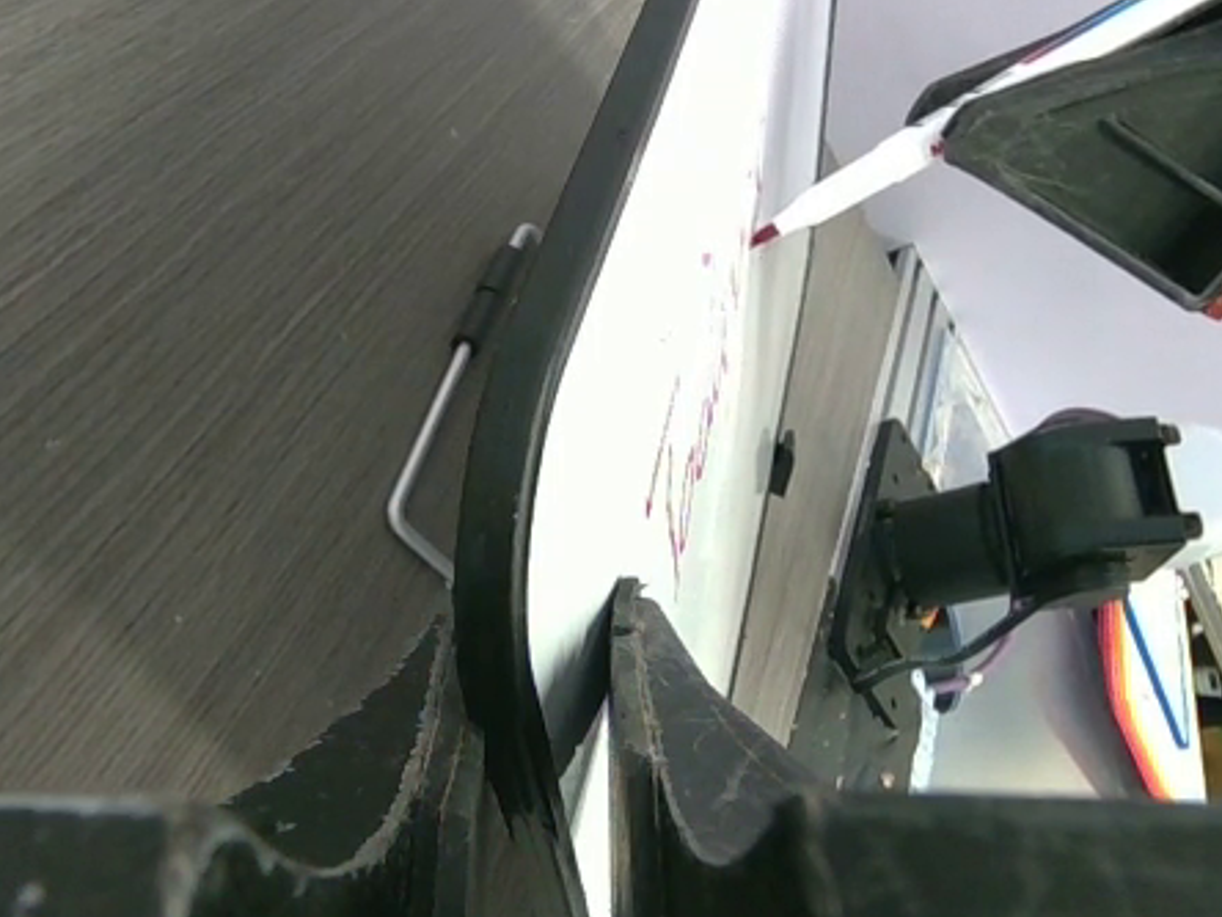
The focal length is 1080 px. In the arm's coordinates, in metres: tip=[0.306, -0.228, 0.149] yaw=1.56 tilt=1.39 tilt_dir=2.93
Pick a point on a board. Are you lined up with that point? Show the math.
Board: at (639, 367)
Where the gripper would land, going straight down: (68, 748)
Error right in the picture ≈ -0.009 m (as if seen from straight overhead; perspective puts the point's pixel right of the landing spot)
Error up in the picture ≈ 0.026 m
Picture right, in the arm's axes = (cos(yaw), sin(yaw)) = (cos(1.56), sin(1.56)) = (0.011, 1.000)
Picture up, in the arm's axes = (-sin(yaw), cos(yaw)) = (-1.000, 0.011)
Move = error right × picture right + error up × picture up = -0.009 × (0.011, 1.000) + 0.026 × (-1.000, 0.011) = (-0.026, -0.009) m
Target = tip + move = (0.306, -0.228) + (-0.026, -0.009) = (0.280, -0.237) m
Length of the move = √((-0.026)² + (-0.009)²) = 0.028 m
Lined up (within 0.02 m)? 0.028 ≥ 0.02, so no
